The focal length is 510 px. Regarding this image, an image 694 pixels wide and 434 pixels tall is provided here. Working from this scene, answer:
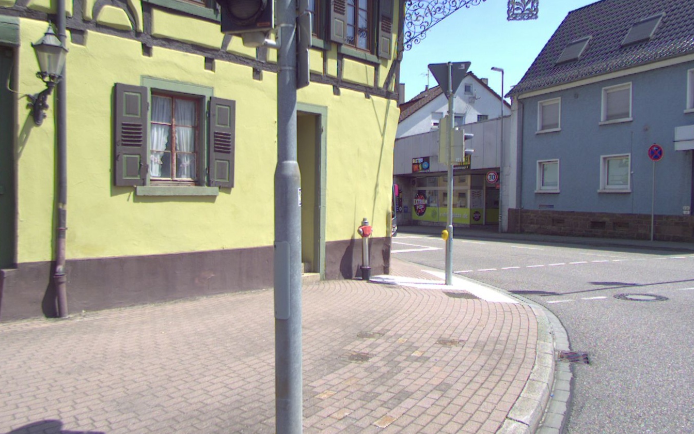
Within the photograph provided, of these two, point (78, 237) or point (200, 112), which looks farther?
point (200, 112)

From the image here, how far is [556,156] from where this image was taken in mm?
24366

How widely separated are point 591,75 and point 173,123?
20065 mm

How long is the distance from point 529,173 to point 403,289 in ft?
61.0

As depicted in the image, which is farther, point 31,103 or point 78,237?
point 78,237

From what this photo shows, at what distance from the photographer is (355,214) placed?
1060cm

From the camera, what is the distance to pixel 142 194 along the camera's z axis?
713cm

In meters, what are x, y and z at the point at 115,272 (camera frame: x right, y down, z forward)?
(-3.22, 0.75, 6.85)

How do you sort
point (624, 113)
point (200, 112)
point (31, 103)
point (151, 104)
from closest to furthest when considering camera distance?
point (31, 103)
point (151, 104)
point (200, 112)
point (624, 113)

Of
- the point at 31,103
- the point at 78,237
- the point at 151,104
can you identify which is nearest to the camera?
the point at 31,103

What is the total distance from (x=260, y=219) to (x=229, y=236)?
702 mm

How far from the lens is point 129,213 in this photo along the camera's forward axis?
7018 millimetres

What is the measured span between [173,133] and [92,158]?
133 cm

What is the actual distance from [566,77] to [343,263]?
17.5 m

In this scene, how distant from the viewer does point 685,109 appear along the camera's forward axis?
1943 centimetres

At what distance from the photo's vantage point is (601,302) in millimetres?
8733

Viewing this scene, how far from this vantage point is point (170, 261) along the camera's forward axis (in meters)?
7.46

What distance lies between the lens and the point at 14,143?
5977mm

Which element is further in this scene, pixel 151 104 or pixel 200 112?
pixel 200 112

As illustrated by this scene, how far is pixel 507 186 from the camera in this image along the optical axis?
27.1m

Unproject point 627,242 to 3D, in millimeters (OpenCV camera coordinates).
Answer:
(9773, 824, 19181)

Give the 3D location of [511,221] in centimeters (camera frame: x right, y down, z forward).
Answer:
(819, 19, 2689)

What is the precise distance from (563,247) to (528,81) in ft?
35.7
